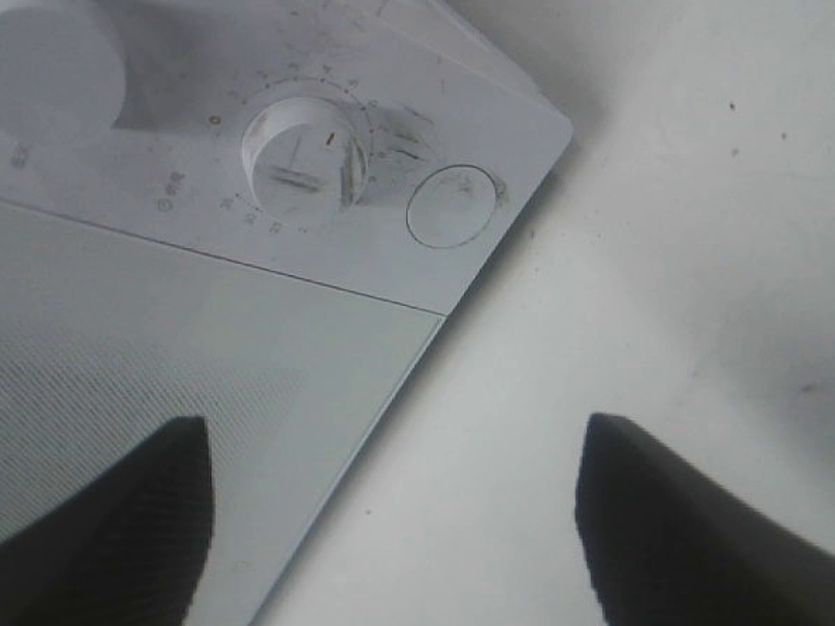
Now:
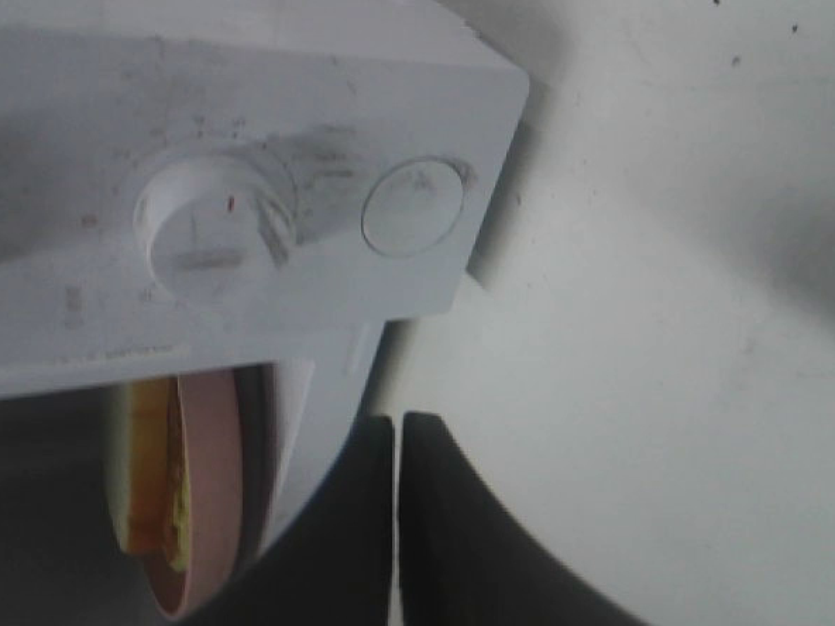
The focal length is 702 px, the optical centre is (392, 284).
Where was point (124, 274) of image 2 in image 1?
[220, 175]
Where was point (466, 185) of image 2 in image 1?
[498, 203]
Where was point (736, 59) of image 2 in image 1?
[736, 151]
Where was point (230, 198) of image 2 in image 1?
[332, 133]
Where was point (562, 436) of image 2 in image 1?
[519, 436]
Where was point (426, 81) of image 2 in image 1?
[498, 103]
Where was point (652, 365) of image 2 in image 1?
[613, 381]
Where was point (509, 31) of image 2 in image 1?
[559, 101]
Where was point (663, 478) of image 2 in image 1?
hidden
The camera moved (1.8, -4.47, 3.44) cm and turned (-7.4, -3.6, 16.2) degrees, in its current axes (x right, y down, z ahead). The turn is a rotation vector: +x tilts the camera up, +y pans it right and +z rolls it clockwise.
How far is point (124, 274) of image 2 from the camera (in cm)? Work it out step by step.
In image 1: (220, 175)
Lens distortion: small
Corrected for the turn = (220, 175) rotated by (7.4, 3.6, -16.2) degrees = (226, 131)
Parallax in y = 131 - 274 = -143 px
Pixels from centre = 131 - 284 = -153 px
Depth = (focal length · move down - pixels from centre · move ahead) / parallax = (702 · (-4.47) - (-153) · 3.44) / (-143) = (-3137.94 - (-526.32)) / (-143) = -2611.62 / (-143) = 18.3 cm
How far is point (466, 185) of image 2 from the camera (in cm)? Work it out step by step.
In image 1: (498, 203)
Lens distortion: small
Corrected for the turn = (498, 203) rotated by (7.4, 3.6, -16.2) degrees = (505, 75)
Parallax in y = 75 - 185 = -110 px
Pixels from centre = 75 - 284 = -209 px
Depth = (focal length · move down - pixels from centre · move ahead) / parallax = (702 · (-4.47) - (-209) · 3.44) / (-110) = (-3137.94 - (-718.96)) / (-110) = -2418.98 / (-110) = 22.0 cm
